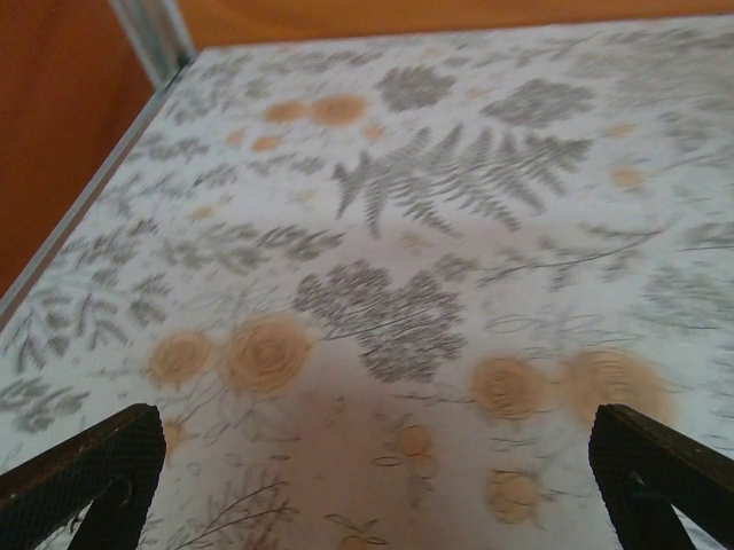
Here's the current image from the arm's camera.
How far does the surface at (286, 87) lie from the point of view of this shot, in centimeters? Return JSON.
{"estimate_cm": 35.5}

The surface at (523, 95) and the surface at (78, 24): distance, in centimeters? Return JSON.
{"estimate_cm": 36.4}

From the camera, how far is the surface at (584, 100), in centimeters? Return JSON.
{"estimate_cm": 29.4}

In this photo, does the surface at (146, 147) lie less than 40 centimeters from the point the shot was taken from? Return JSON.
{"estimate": true}

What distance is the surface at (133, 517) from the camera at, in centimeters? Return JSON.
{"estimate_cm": 8.6}

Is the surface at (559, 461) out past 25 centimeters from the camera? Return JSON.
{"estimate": false}

